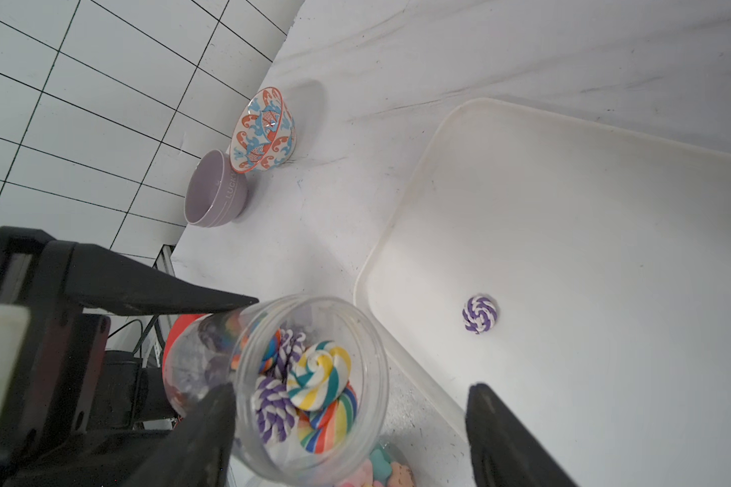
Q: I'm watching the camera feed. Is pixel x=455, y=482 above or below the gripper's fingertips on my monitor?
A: below
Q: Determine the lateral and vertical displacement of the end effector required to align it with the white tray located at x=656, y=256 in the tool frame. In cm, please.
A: right by 18.2 centimeters, then down by 2.6 centimeters
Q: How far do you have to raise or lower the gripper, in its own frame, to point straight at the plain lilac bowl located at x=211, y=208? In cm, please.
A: down by 12.2 centimeters
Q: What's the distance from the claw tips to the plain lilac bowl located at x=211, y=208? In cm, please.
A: 43.0 centimeters
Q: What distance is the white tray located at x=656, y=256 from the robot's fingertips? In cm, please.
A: 21.3 centimeters
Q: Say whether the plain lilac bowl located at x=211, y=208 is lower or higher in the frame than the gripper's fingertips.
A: higher
